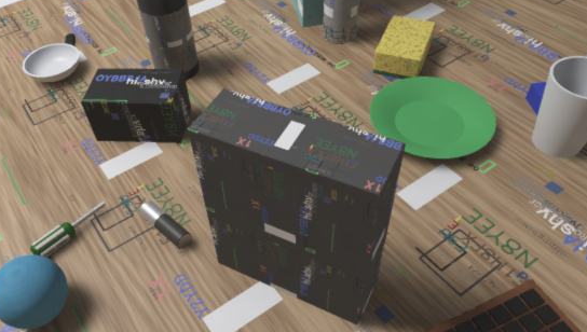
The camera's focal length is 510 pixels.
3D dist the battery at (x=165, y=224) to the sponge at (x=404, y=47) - 16.7 inches
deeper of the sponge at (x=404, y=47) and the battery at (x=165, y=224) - the sponge
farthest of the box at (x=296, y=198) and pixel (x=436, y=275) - pixel (x=436, y=275)
